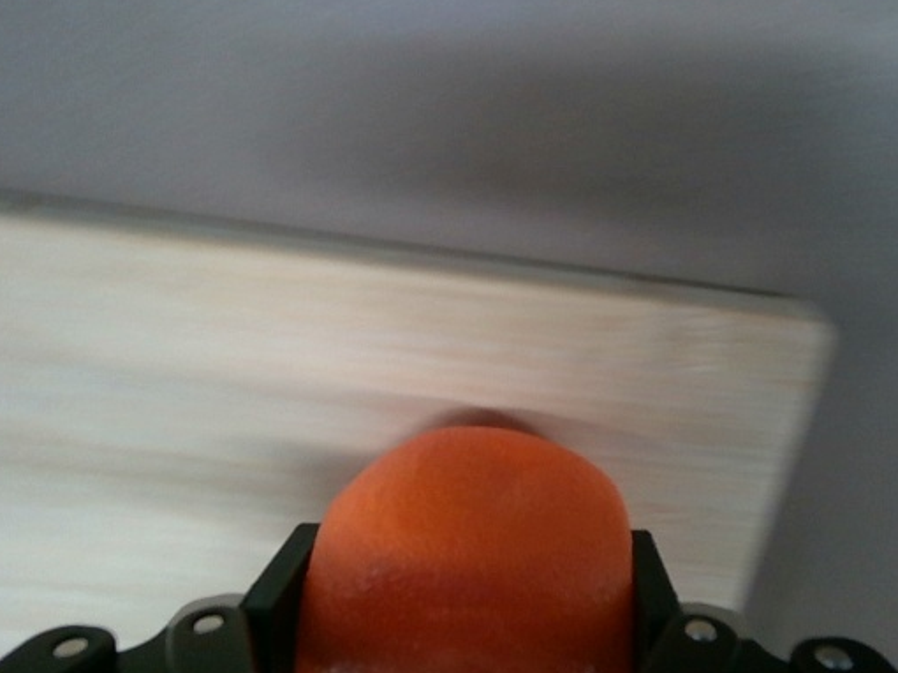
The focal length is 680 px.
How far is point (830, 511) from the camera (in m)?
0.193
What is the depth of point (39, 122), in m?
0.152
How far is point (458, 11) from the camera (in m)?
0.143
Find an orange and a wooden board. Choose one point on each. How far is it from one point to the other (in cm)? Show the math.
Orange: at (465, 610), depth ≈ 12.2 cm
Wooden board: at (168, 393), depth ≈ 16.3 cm
Gap across the image ≈ 8.2 cm
Depth gap = 16.3 - 12.2 = 4.1 cm
Straight-line distance = sqrt(gap across the image^2 + depth gap^2) = sqrt(8.2^2 + 4.1^2) = 9.2 cm
